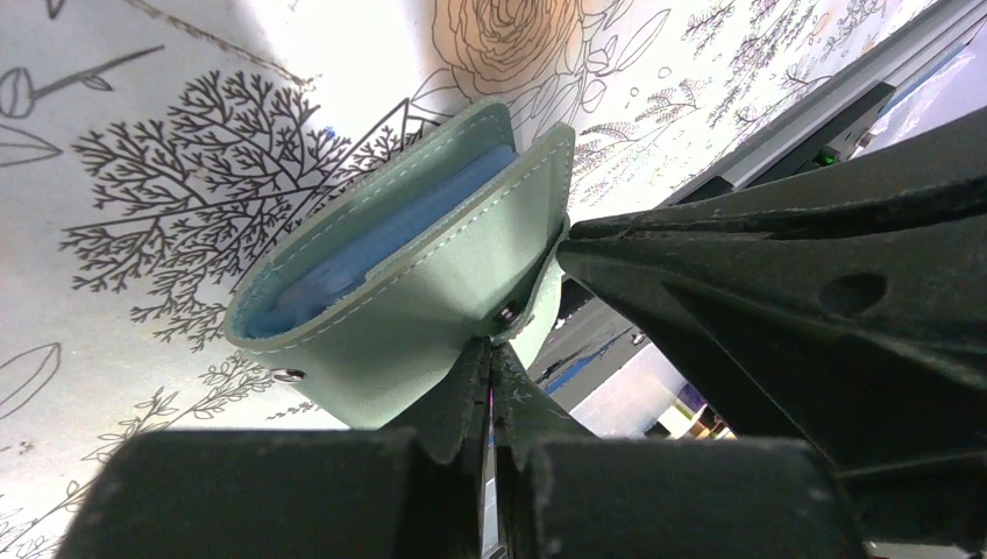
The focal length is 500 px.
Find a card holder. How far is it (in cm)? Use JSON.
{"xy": [392, 280], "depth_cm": 9.7}
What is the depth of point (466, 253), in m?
0.108
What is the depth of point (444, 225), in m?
0.101
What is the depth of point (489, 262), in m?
0.117
